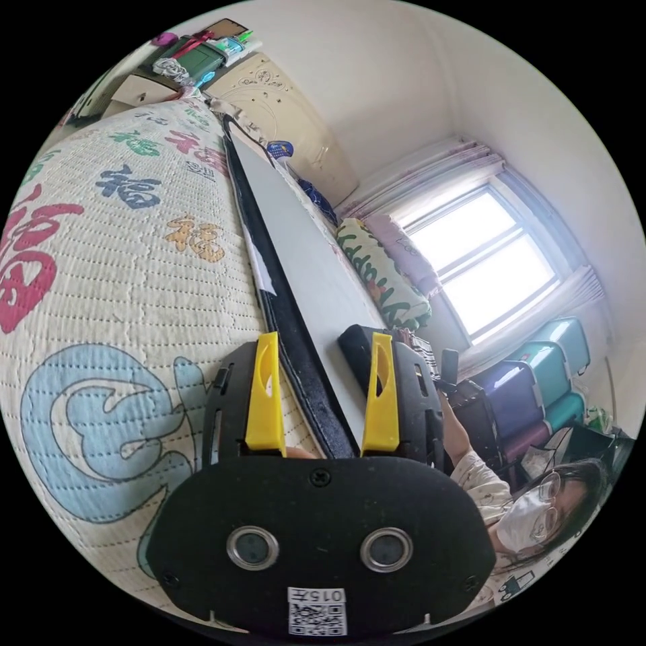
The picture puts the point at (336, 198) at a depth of 3.91 meters.
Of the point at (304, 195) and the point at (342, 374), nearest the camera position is the point at (342, 374).
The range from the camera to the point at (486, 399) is 1.48 meters.
